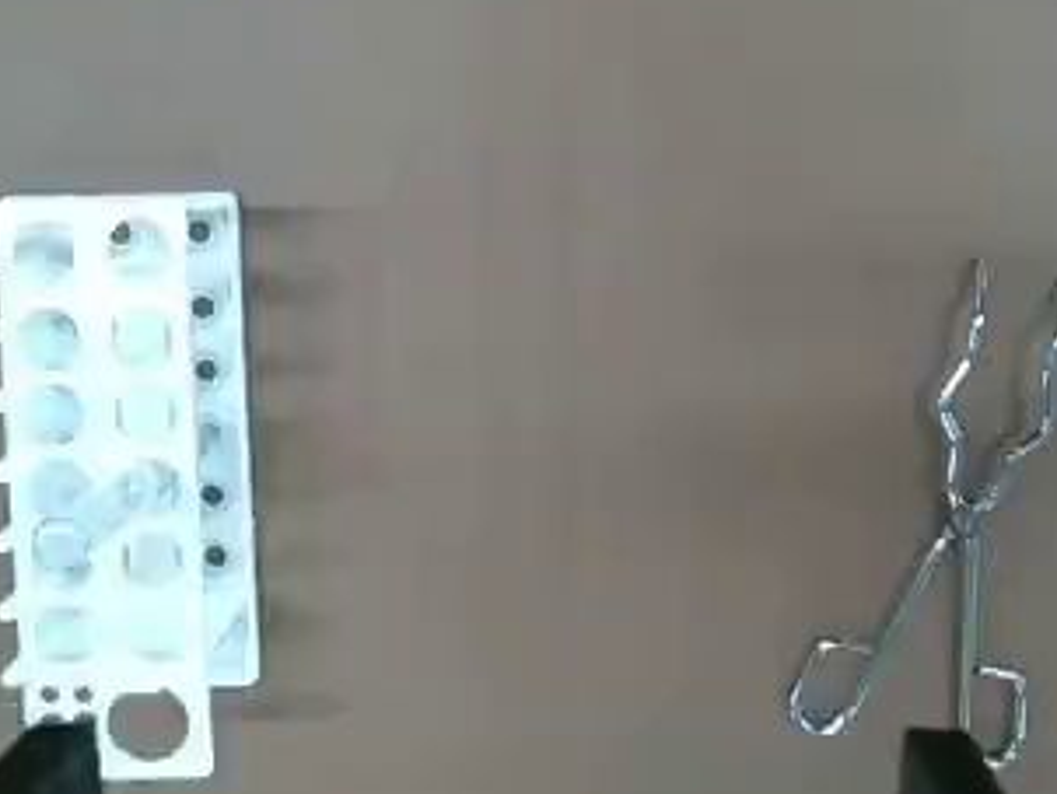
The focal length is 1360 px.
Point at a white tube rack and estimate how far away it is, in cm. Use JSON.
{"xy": [127, 435], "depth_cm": 50.4}
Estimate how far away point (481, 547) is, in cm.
61.2
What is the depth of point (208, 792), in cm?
62.1
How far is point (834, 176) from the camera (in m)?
0.599
